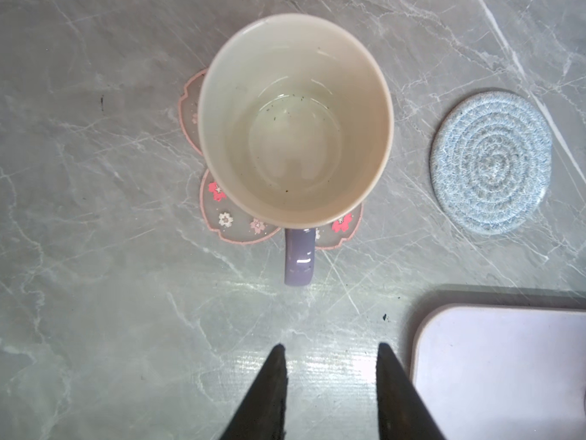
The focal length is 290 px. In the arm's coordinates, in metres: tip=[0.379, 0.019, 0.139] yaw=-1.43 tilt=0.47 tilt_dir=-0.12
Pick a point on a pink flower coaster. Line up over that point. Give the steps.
Pink flower coaster: pixel (237, 226)
Going straight down, the gripper lands at: (307, 266)
Gap right in the image ≈ -0.051 m
Gap up in the image ≈ 0.030 m
Image right, in the arm's axes = (cos(yaw), sin(yaw)) = (cos(-1.43), sin(-1.43)) = (0.140, -0.990)
Image up, in the arm's axes = (-sin(yaw), cos(yaw)) = (0.990, 0.140)
Move = gap right × image right + gap up × image up = -0.051 × (0.140, -0.990) + 0.030 × (0.990, 0.140) = (0.023, 0.055) m
Target = tip + move = (0.379, 0.019) + (0.023, 0.055) = (0.402, 0.074) m
Distance to move = √(0.023² + 0.055²) = 0.060 m
Lined up before the move (within 0.02 m)? 0.060 ≥ 0.02, so no
